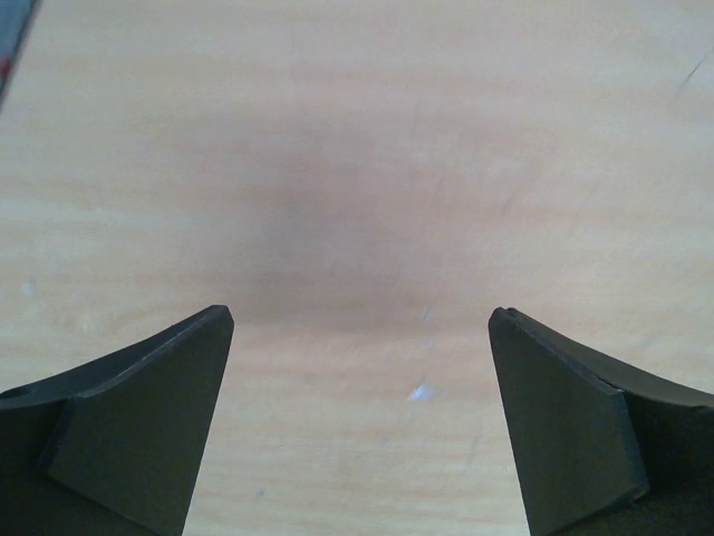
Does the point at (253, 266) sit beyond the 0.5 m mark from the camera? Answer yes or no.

No

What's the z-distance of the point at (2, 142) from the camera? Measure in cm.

27.7 cm

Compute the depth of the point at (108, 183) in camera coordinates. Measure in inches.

10.6 in

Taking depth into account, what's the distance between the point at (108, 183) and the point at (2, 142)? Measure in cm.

7.9 cm

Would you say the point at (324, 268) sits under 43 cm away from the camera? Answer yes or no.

Yes

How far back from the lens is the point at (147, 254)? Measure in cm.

25.5 cm

